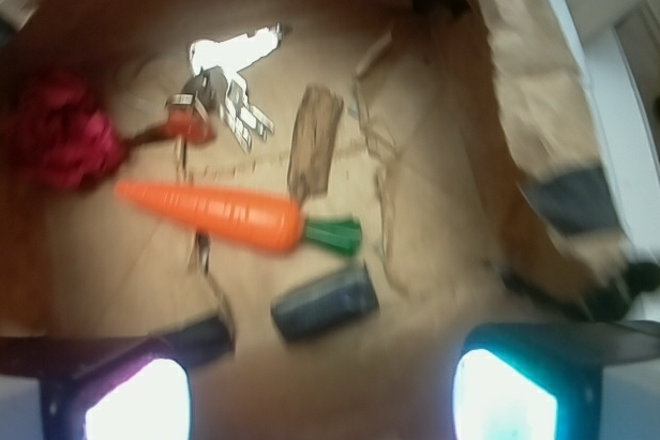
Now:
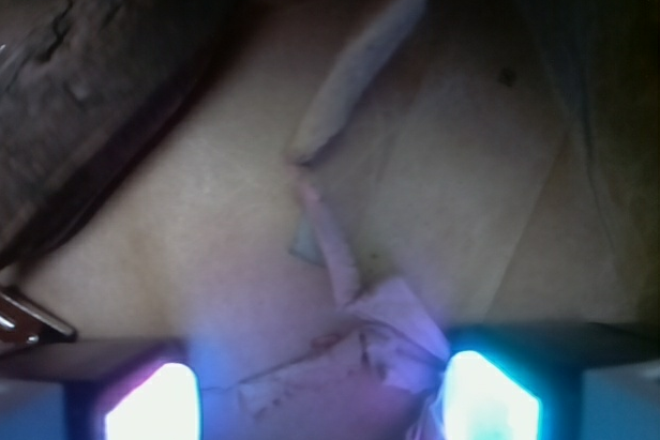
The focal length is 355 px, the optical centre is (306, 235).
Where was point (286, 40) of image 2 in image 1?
[355, 42]
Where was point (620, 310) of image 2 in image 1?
[460, 146]
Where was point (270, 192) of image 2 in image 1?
[343, 90]
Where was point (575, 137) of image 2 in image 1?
[448, 82]
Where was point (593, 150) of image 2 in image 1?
[454, 87]
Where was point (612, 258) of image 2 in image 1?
[458, 126]
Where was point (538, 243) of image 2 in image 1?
[430, 117]
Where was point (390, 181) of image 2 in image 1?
[382, 91]
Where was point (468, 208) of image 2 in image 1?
[407, 102]
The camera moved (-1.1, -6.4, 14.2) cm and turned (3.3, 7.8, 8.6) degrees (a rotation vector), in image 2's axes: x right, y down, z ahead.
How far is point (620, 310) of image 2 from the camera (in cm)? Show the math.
Match in image 1: (460, 146)
Lens distortion: too large to triangulate
Estimated depth ~ 6.5 cm
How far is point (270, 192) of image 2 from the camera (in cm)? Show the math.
Match in image 1: (343, 90)
Lens distortion: small
Without the rotation = (343, 90) rotated by (-3.3, -7.8, -8.6) degrees = (274, 113)
Shift in y = 113 - 192 = -79 px
Pixels from centre = 113 - 235 = -122 px
Depth = (focal length * move down - pixels from centre * move ahead) / shift = (355 * (-6.4) - (-122) * 14.2) / (-79) = (-2272 - (-1732.4)) / (-79) = -539.6 / (-79) = 6.8 cm
